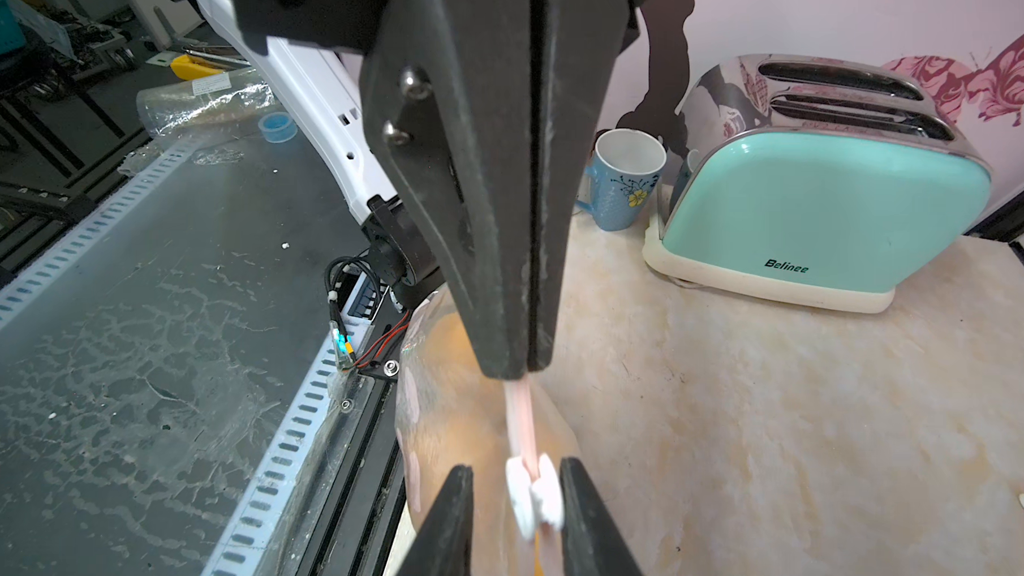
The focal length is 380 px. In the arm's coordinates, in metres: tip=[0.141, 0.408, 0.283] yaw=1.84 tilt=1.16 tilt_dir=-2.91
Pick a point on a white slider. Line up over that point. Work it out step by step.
White slider: at (533, 495)
Spot straight below the gripper: (518, 484)
Offset right in the image: about 0.003 m
Offset up in the image: about -0.004 m
Image right, in the arm's axes = (cos(yaw), sin(yaw)) = (cos(1.84), sin(1.84)) = (-0.266, 0.964)
Image up, in the arm's axes = (-sin(yaw), cos(yaw)) = (-0.964, -0.266)
Move = offset right * image right + offset up * image up = 0.003 * (-0.266, 0.964) + (-0.004) * (-0.964, -0.266) = (0.003, 0.004) m
Goal = tip + move = (0.141, 0.408) + (0.003, 0.004) = (0.144, 0.412) m
Distance to move = sqrt(0.003^2 + 0.004^2) = 0.005 m
Lined up to begin with (within 0.02 m)? 0.005 < 0.02, so yes
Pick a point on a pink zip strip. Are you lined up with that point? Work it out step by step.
Pink zip strip: at (521, 416)
Spot straight below the gripper: (518, 484)
Offset right in the image: about 0.000 m
Offset up in the image: about 0.009 m
Image right, in the arm's axes = (cos(yaw), sin(yaw)) = (cos(1.84), sin(1.84)) = (-0.266, 0.964)
Image up, in the arm's axes = (-sin(yaw), cos(yaw)) = (-0.964, -0.266)
Move = offset right * image right + offset up * image up = 0.000 * (-0.266, 0.964) + 0.009 * (-0.964, -0.266) = (-0.009, -0.002) m
Goal = tip + move = (0.141, 0.408) + (-0.009, -0.002) = (0.132, 0.406) m
Distance to move = sqrt((-0.009)^2 + (-0.002)^2) = 0.009 m
Lined up (within 0.02 m)? 0.009 < 0.02, so yes
